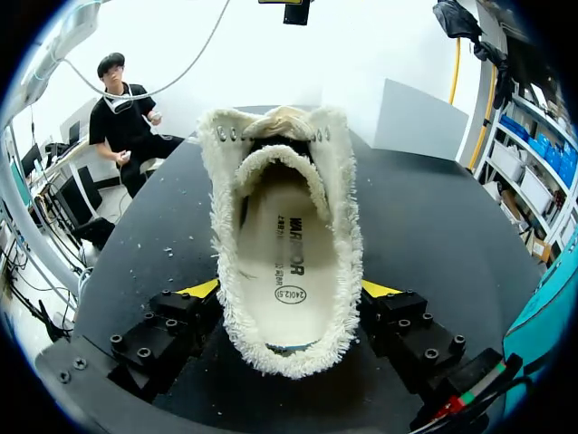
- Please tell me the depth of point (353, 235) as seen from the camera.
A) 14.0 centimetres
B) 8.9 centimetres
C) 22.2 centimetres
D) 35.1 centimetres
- B)
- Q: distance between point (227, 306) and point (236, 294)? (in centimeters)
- 0.8 centimetres
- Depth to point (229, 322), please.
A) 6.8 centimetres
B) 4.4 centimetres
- A)
